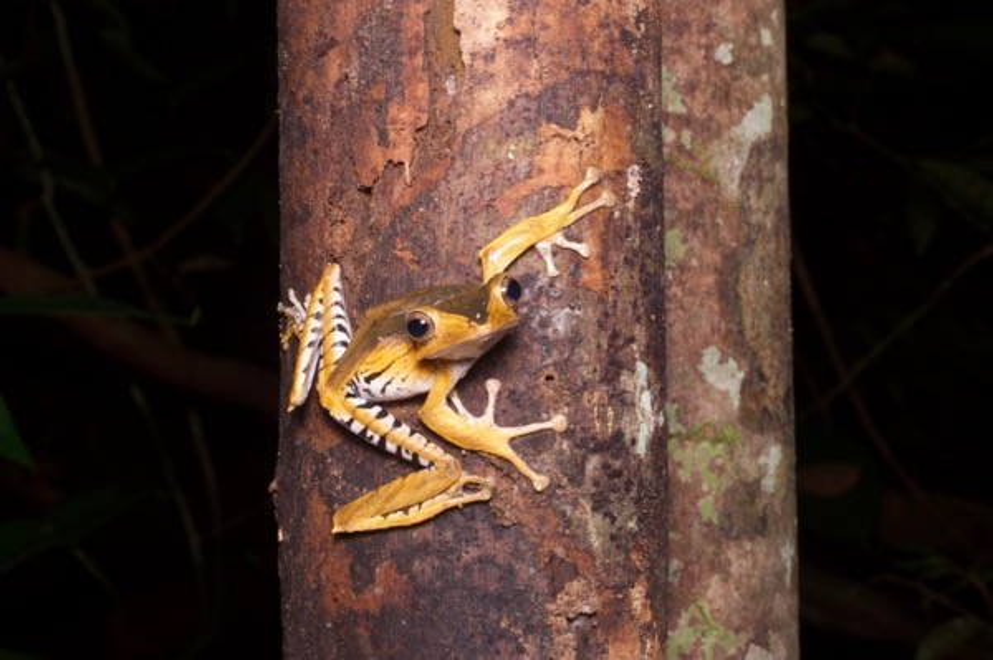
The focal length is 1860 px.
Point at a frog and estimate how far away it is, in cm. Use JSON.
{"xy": [426, 368], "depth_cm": 28.0}
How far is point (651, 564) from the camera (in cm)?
27.4
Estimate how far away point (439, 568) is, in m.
0.266
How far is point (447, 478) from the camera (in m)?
0.266
